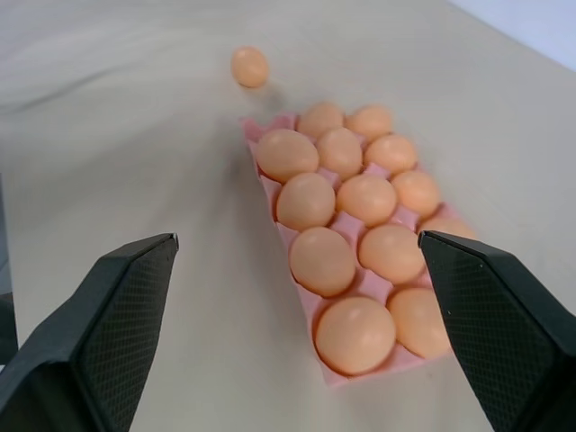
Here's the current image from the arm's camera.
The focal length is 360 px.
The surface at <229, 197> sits 291 millimetres from the camera.
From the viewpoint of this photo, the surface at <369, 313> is 192 millimetres away.
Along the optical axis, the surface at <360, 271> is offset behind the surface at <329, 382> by 44 millimetres.
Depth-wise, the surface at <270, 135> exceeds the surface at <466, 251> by 192 millimetres.
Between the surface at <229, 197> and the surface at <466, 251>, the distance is 229 millimetres.
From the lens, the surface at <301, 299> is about 205 millimetres away.
